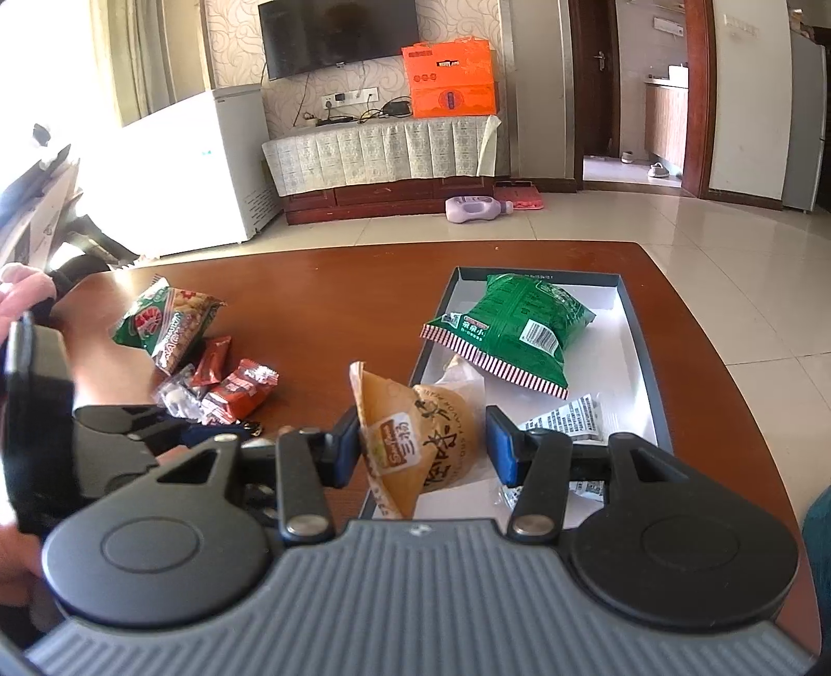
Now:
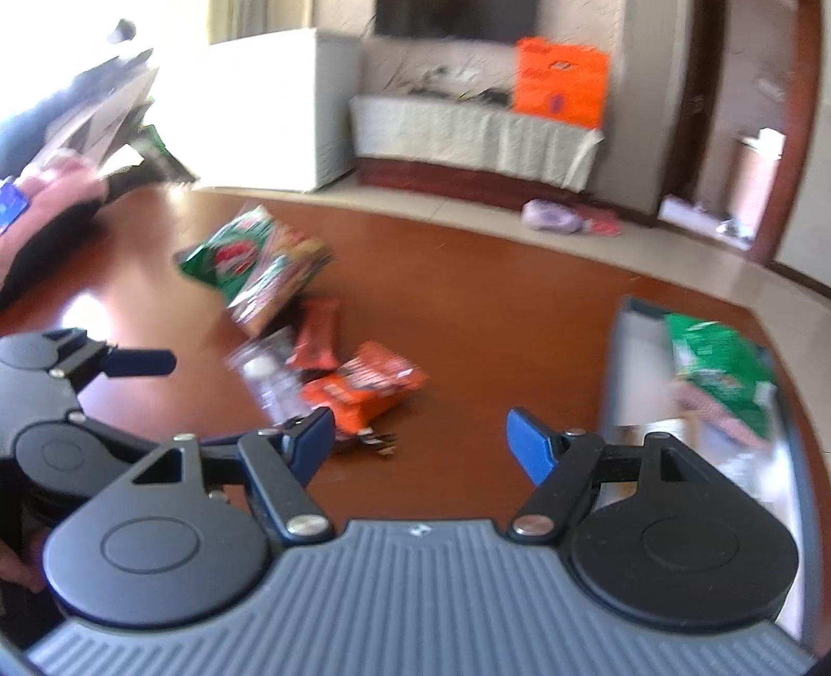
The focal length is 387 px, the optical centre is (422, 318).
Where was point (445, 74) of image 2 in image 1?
[344, 99]
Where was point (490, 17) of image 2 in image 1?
[374, 34]
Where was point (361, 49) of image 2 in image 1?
[262, 96]
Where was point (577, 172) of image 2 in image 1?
[485, 159]
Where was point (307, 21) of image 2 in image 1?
[207, 82]
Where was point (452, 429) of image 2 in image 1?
[305, 410]
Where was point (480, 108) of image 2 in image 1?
[380, 124]
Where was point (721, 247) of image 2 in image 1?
[655, 191]
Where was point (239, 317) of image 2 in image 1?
[159, 363]
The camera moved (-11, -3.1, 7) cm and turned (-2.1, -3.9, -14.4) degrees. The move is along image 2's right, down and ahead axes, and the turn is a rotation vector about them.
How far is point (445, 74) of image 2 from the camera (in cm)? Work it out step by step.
Match in image 1: (344, 99)
Lens distortion: too large to triangulate
Depth: about 187.6 cm
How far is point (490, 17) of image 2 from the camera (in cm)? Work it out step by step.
Match in image 1: (374, 34)
Lens distortion: too large to triangulate
Depth: about 156.4 cm
